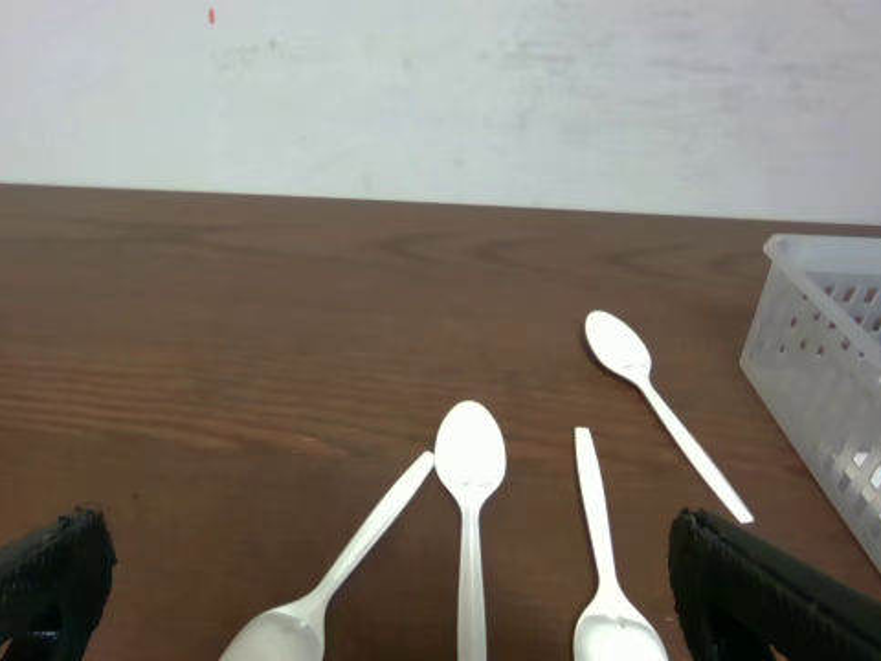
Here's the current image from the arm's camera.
Prompt: Someone directly in front of the camera, looking back at it, wants to face the white spoon at pixel (x=619, y=347). Should they turn left or right?
Response: Left

Prompt: If the white spoon at pixel (x=619, y=347) were pushed sideways toward the image's nearest edge, would it go left or right?
Response: Right

